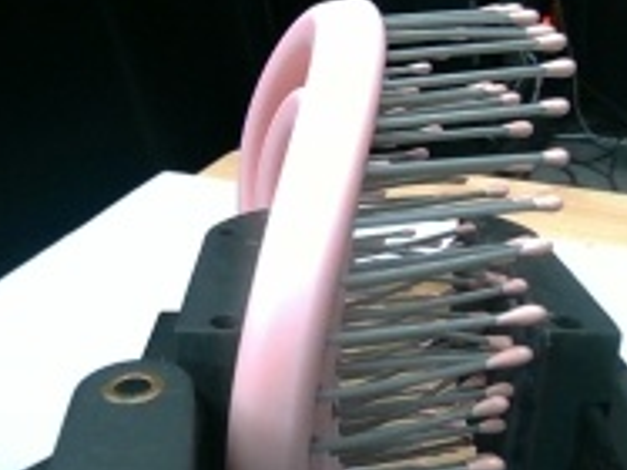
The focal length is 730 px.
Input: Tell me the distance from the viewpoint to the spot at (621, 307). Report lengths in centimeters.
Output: That's 39.5 centimeters.
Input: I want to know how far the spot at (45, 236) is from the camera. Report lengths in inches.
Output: 53.6 inches, roughly.
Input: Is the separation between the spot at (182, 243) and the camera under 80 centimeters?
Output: yes
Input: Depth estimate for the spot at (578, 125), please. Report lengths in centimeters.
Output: The depth is 202.8 centimeters.
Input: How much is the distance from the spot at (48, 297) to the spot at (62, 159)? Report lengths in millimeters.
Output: Looks like 897 millimeters.
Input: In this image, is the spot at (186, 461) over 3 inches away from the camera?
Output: no
